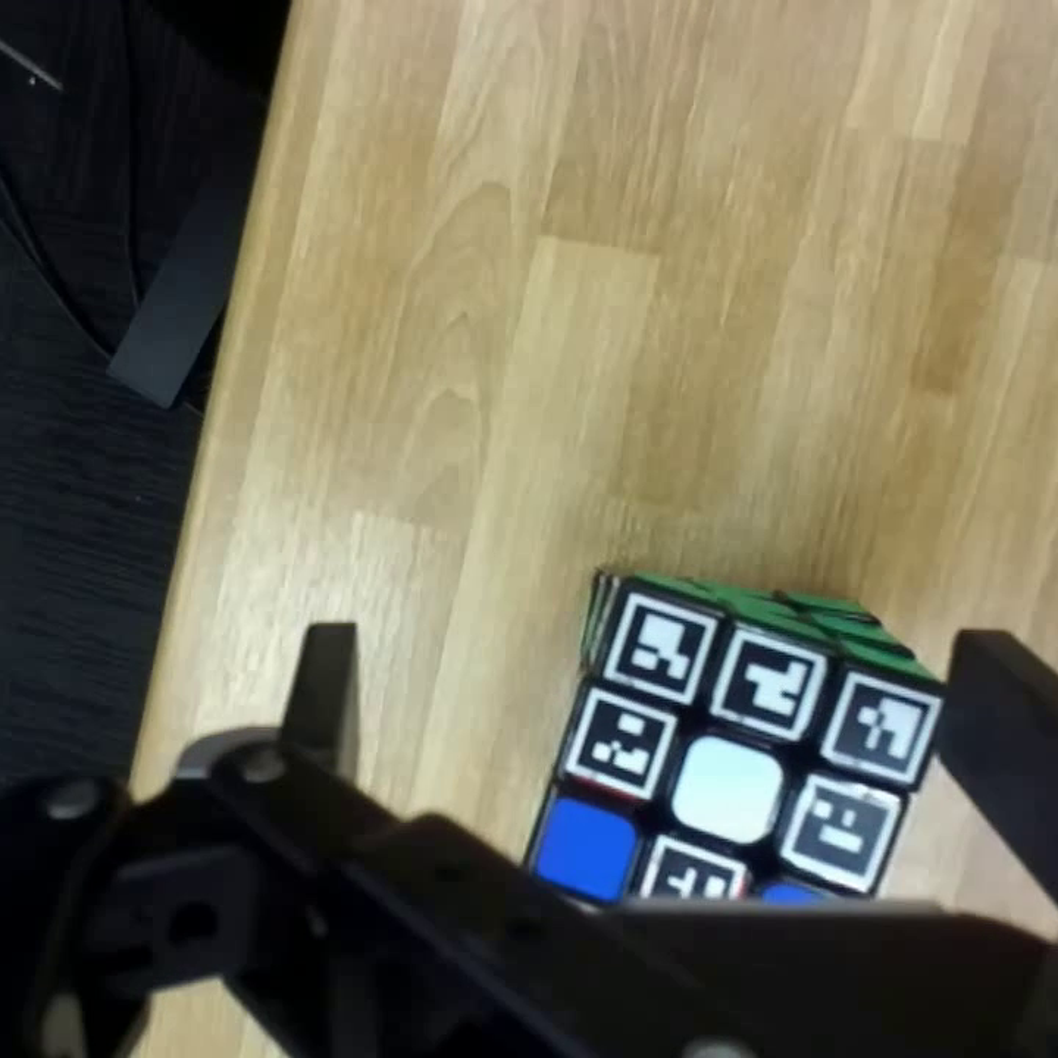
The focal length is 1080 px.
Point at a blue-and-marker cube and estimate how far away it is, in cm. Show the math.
Pixel: (748, 739)
Edge pixels: (571, 721), (914, 790)
Apparent span = sqrt((914 - 571)**2 + (790 - 721)**2) = 350 px
True span ~ 4.8 cm
Depth = focal length * true span / apparent span = 1080 * 4.8 / 350 = 14.8 cm
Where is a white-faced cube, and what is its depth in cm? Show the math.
Pixel: (625, 729)
Edge pixels: (575, 728), (664, 759)
Apparent span = sqrt((664 - 575)**2 + (759 - 728)**2) = 94 px
True span ~ 1.3 cm
Depth = focal length * true span / apparent span = 1080 * 1.3 / 94 = 14.9 cm
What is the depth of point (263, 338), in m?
0.231
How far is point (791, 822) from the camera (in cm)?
15.3
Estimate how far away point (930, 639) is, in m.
0.217
